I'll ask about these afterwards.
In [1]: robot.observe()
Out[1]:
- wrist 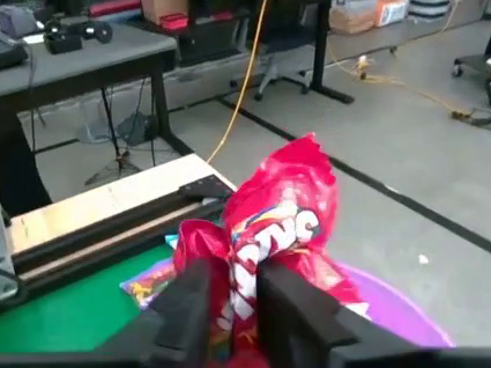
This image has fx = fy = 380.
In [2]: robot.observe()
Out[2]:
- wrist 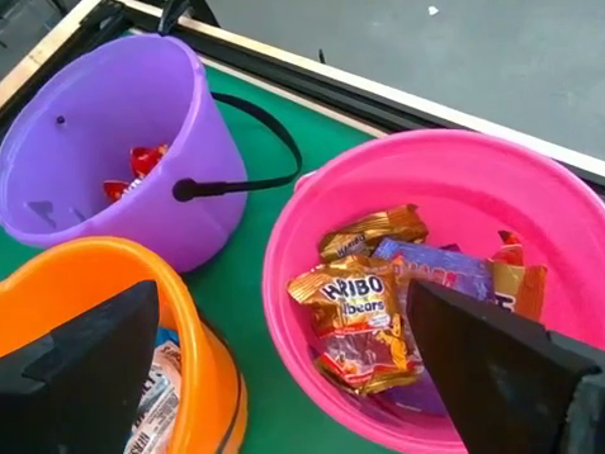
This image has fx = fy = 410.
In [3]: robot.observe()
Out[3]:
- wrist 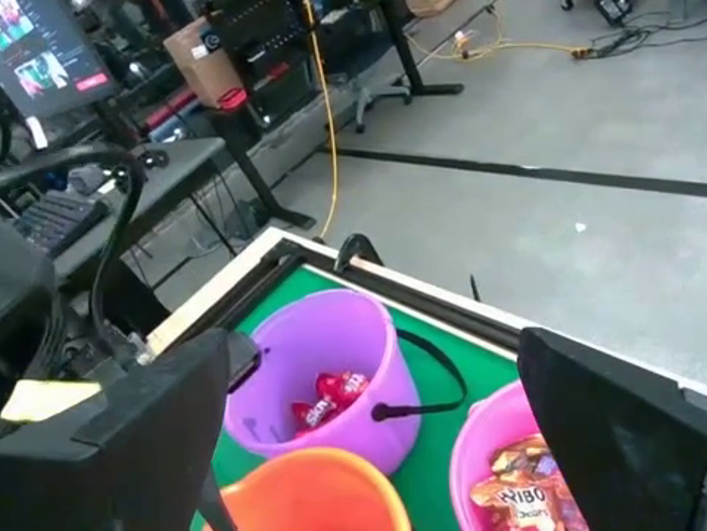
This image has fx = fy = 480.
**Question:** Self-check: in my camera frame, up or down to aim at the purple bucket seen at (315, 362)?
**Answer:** It has to go down to point at the purple bucket seen at (315, 362).

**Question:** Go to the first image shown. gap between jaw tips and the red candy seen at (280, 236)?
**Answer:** 1.8 cm away.

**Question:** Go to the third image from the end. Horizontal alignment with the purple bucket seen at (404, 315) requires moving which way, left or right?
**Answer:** That's right.

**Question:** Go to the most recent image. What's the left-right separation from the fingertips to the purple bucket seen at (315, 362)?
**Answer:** Maybe 3.5 cm to the left.

